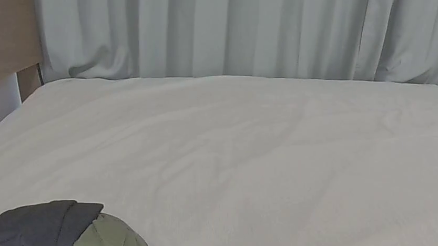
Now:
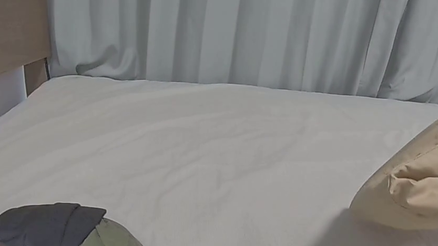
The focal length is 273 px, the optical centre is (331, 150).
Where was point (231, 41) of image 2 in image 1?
[223, 32]
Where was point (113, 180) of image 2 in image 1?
[110, 176]
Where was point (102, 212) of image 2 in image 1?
[99, 207]
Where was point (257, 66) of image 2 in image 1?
[251, 55]
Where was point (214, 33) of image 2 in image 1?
[206, 25]
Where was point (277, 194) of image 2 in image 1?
[278, 179]
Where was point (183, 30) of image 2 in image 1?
[173, 24]
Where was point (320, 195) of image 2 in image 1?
[321, 177]
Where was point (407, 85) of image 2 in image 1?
[404, 67]
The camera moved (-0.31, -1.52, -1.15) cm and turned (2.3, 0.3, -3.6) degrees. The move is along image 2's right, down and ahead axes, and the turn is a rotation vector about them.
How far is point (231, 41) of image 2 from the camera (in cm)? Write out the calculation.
Match in image 1: (223, 32)
Lens distortion: too large to triangulate
Estimated depth ≈ 102.7 cm
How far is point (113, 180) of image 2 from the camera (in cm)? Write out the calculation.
Match in image 1: (110, 176)
Lens distortion: too large to triangulate
Estimated depth ≈ 36.9 cm
